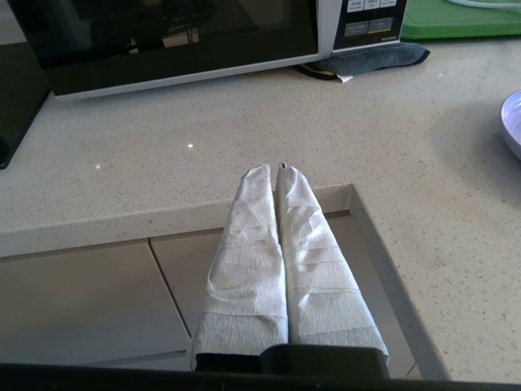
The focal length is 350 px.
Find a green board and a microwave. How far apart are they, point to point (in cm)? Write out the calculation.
Green board: at (437, 19), depth ≈ 55.0 cm
Microwave: at (114, 46), depth ≈ 42.9 cm
Offset in the image plane ≈ 48.5 cm
Depth offset = 55.0 - 42.9 = 12.1 cm
Straight-line distance = sqrt(offset in the image plane^2 + depth offset^2) = sqrt(48.5^2 + 12.1^2) = 50.0 cm
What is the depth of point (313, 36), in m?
0.451
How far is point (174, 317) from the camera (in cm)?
48.3
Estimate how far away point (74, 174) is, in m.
0.399
